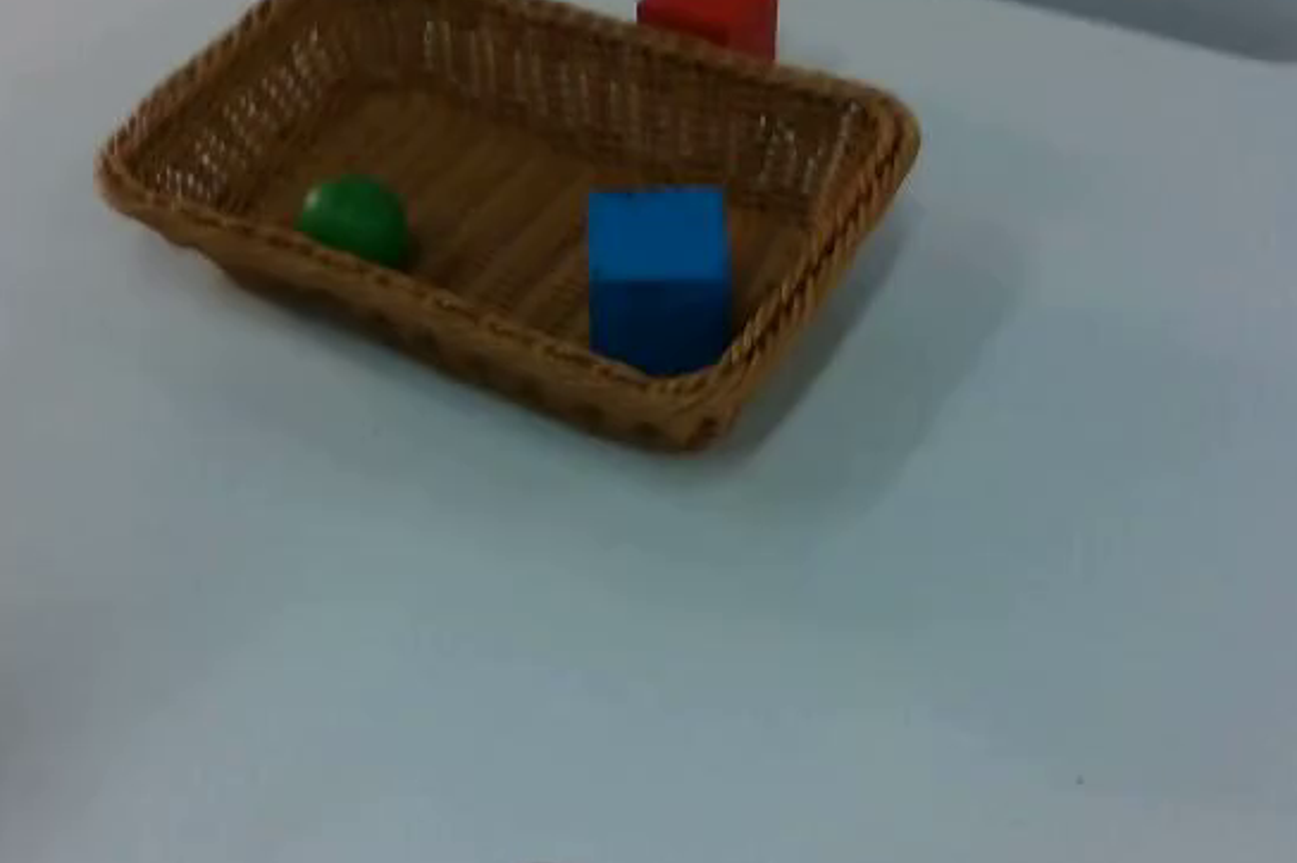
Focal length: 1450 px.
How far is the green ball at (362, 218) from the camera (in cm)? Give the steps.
Actual span ≈ 4.2 cm
Edges: (305, 197), (408, 235)
Span in pixels = sqrt((408 - 305)^2 + (235 - 197)^2) = 110 px
Depth = focal length * actual span / span in pixels = 1450 * 4.2 / 110 = 55.4 cm
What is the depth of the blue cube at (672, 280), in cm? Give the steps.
Actual span ≈ 4.9 cm
Edges: (590, 283), (731, 279)
Span in pixels = sqrt((731 - 590)^2 + (283 - 279)^2) = 141 px
Depth = focal length * actual span / span in pixels = 1450 * 4.9 / 141 = 50.4 cm
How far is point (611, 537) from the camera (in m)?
0.513
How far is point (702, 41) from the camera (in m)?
0.655
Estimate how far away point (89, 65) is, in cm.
73.2
